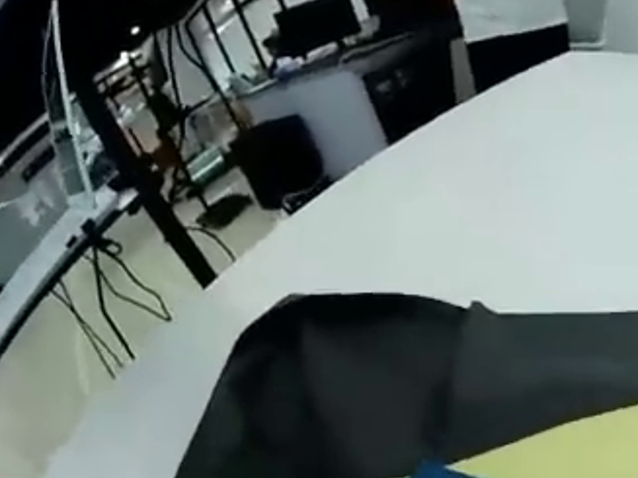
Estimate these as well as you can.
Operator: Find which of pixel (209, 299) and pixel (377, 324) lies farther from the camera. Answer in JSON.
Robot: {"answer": "pixel (209, 299)"}
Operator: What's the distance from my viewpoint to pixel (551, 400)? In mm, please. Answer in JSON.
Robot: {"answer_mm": 151}
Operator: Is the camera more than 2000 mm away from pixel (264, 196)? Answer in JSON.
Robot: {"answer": true}
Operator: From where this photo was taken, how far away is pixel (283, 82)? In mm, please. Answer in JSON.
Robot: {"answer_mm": 2173}
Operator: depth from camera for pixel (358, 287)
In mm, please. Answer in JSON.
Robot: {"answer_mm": 291}
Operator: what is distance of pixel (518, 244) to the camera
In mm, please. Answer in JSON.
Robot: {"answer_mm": 253}
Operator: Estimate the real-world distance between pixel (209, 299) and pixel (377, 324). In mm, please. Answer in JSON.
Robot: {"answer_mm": 219}
